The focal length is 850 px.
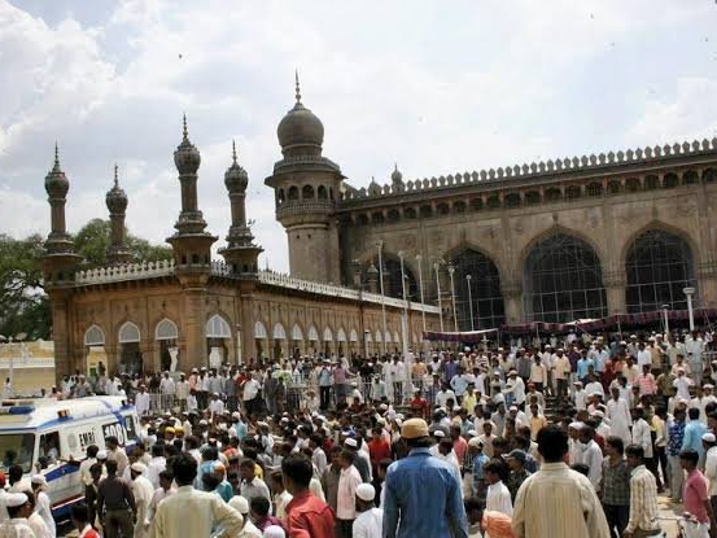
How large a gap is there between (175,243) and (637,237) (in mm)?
29220

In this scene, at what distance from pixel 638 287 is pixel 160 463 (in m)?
40.0

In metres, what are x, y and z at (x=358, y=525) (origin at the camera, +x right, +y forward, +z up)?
(0.00, 5.91, -1.79)

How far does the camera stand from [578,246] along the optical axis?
151 ft

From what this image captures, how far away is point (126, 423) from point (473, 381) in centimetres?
730

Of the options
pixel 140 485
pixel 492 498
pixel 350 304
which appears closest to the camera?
pixel 492 498

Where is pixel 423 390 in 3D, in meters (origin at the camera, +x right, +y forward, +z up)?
(1.52, 20.02, -2.86)

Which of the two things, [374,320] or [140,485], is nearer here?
[140,485]

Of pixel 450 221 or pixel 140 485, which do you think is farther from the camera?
pixel 450 221

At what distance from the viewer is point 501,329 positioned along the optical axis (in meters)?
34.5

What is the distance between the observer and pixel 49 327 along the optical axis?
50318mm

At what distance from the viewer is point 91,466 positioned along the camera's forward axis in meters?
9.55

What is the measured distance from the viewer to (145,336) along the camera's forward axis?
24442 mm

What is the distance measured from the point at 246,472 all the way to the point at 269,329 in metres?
20.3

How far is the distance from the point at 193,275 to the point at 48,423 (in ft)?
40.0

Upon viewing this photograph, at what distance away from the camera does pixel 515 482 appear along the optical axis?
7.61 metres

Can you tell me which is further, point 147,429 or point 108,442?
point 147,429

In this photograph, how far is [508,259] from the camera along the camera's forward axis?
46259 mm

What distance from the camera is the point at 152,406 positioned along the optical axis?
806 inches

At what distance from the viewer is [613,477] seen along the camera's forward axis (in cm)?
749

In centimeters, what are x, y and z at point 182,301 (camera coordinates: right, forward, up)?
(-497, 2382, -91)

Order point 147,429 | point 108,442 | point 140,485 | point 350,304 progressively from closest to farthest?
1. point 140,485
2. point 108,442
3. point 147,429
4. point 350,304

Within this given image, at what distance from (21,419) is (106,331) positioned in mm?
14117
